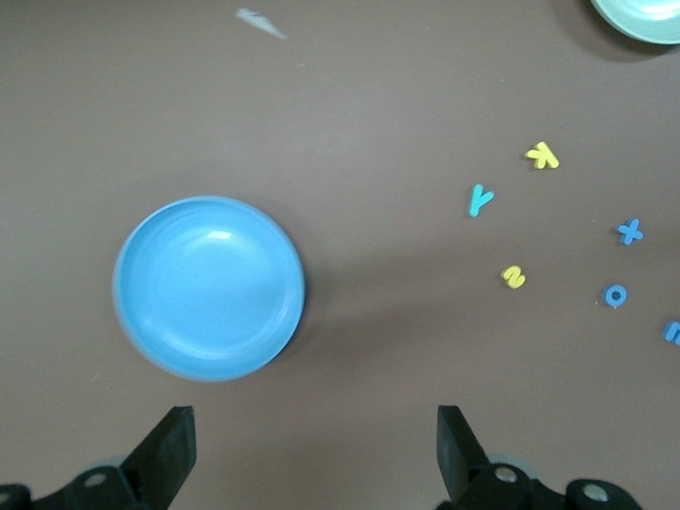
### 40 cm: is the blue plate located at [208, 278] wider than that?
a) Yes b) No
b)

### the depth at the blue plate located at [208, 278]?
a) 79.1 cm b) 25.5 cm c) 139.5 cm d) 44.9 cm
d)

